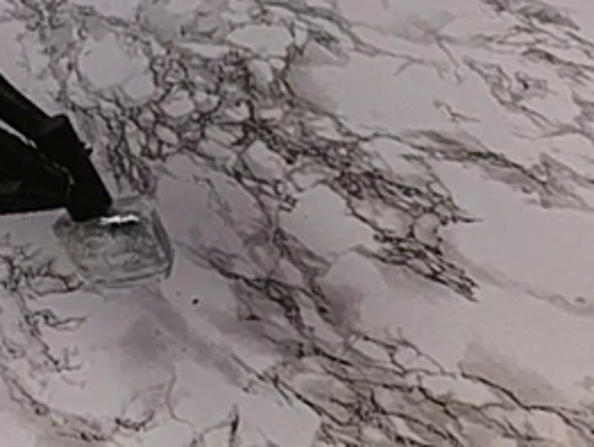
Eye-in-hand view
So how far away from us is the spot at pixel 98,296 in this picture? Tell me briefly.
The depth of the spot at pixel 98,296 is 424 mm.
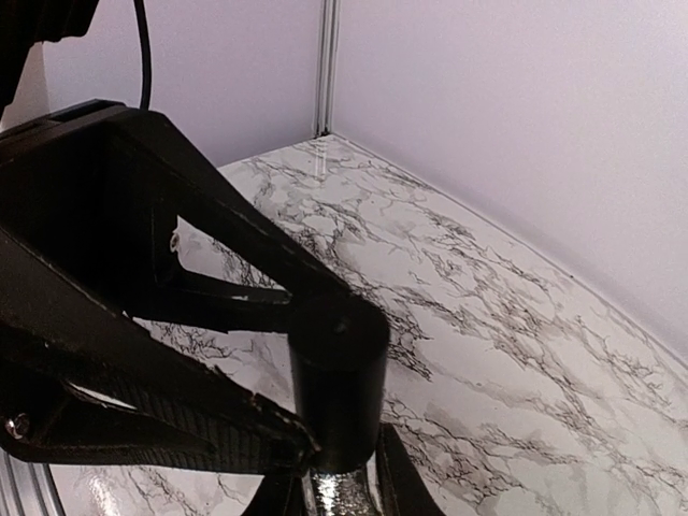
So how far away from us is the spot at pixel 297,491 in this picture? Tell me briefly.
The depth of the spot at pixel 297,491 is 63 mm.
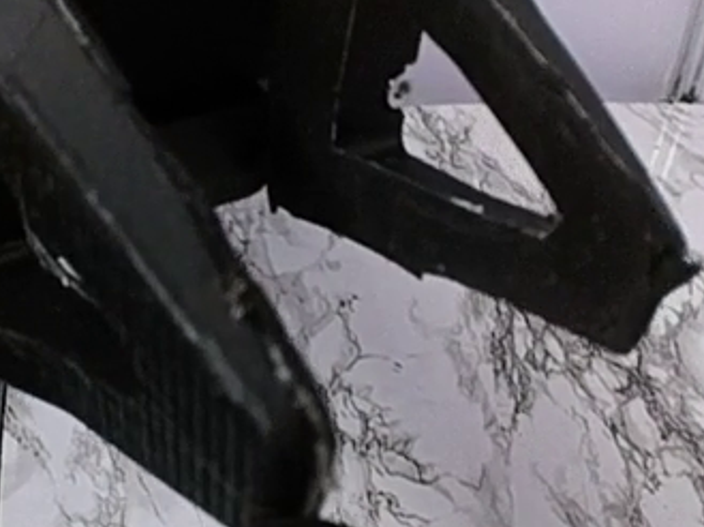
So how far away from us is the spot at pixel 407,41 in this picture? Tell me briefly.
The depth of the spot at pixel 407,41 is 112 mm.
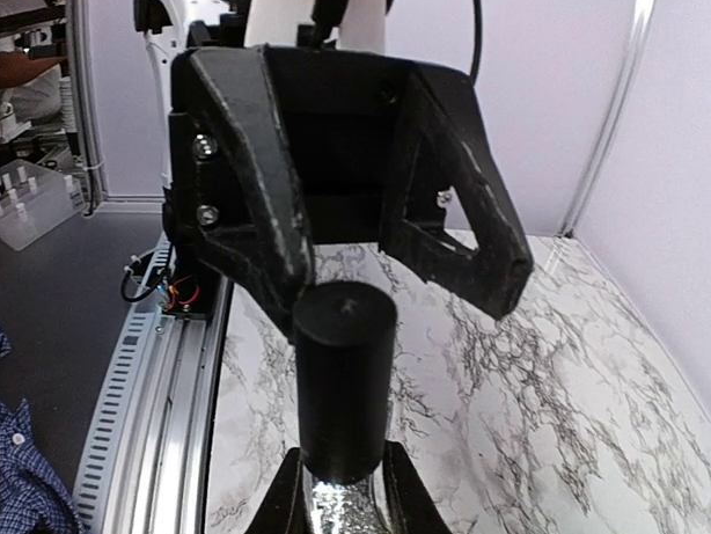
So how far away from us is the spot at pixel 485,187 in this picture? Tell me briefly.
The depth of the spot at pixel 485,187 is 83 mm.
